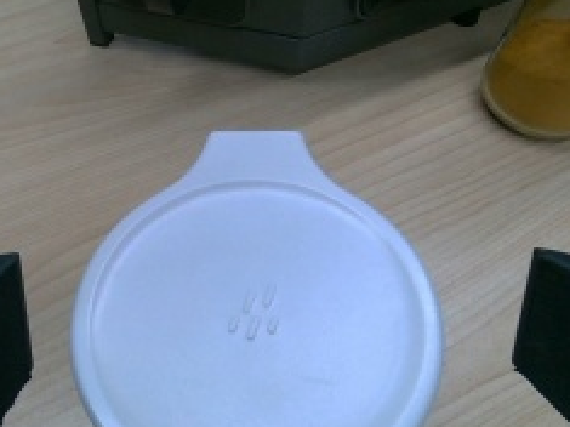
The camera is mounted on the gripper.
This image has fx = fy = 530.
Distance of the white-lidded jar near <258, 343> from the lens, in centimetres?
It's roughly 8.2 centimetres from the lens.
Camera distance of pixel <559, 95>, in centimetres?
Depth: 26.8 centimetres.
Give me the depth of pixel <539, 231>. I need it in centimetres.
It's about 26.3 centimetres away.
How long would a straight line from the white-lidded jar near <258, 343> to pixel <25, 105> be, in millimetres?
About 269 millimetres, straight-line.
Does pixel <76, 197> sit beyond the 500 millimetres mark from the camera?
no
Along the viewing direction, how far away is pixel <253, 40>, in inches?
The camera is 11.6 inches from pixel <253, 40>.
